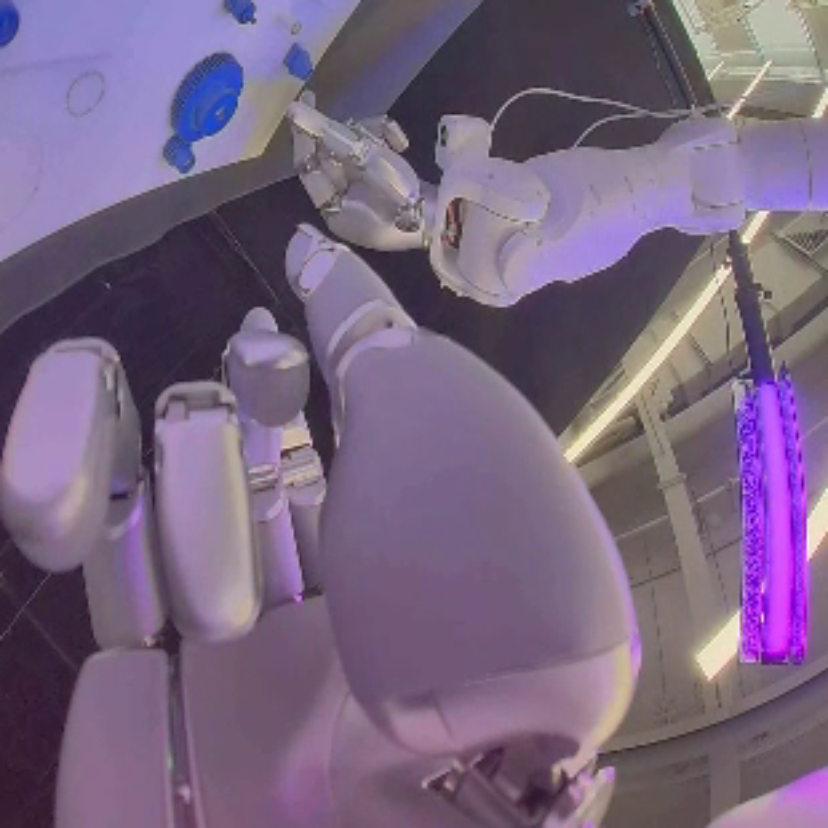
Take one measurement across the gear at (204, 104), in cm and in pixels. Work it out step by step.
Real span ≈ 5.8 cm
Edge pixels: (190, 141), (225, 55)
Span in the image = √((225 - 190)² + (141 - 55)²) = 93 px
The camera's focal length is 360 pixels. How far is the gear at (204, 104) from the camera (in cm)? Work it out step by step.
Depth = focal length · real span / span in the image = 360 · 5.8 / 93 = 22.5 cm
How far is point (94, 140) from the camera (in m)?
0.164
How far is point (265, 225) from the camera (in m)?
0.917
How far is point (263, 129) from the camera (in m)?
0.359
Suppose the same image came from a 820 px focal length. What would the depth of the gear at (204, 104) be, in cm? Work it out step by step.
Depth = focal length · real span / span in the image = 820 · 5.8 / 93 = 51.1 cm
